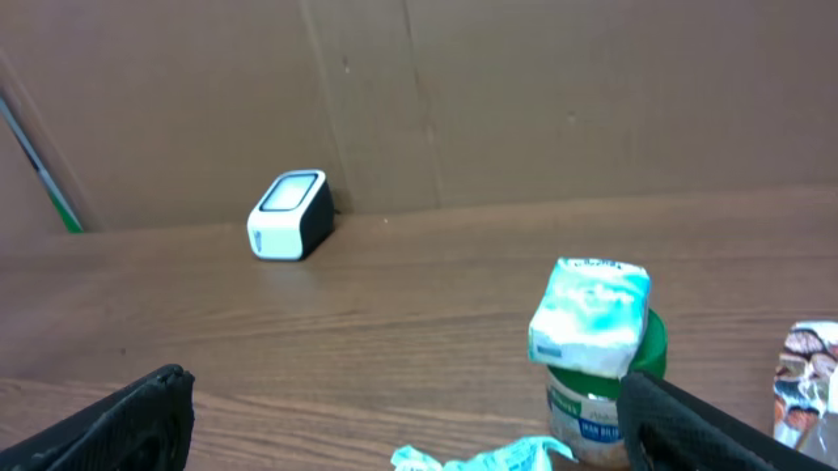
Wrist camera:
Prompt: How far the fingers are from the teal packet at pixel column 533, row 449? Answer in a sentence.
Response: The distance from the fingertips to the teal packet at pixel column 533, row 449 is 15.0 centimetres.

Prompt: How far the fingers are from the round green lid at pixel column 600, row 386? Answer in a sentence.
Response: The distance from the fingertips to the round green lid at pixel column 600, row 386 is 15.4 centimetres.

